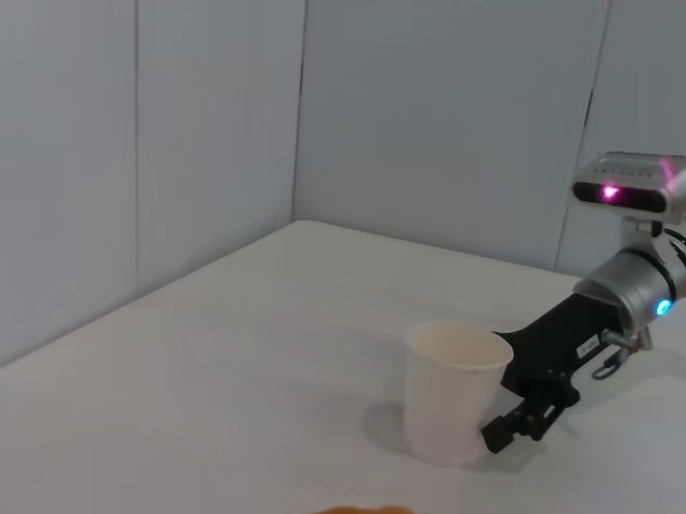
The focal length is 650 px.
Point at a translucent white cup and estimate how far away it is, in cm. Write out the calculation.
Pixel: (458, 375)
Endpoints: (428, 463), (467, 324)
Apparent span = √((467 - 428)² + (463 - 324)²) = 144 px
Real span ≈ 10.0 cm
Distance = focal length · real span / apparent span = 650 · 10.0 / 144 = 45.1 cm
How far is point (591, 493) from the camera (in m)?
0.442
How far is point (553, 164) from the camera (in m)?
0.844
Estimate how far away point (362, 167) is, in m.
0.932
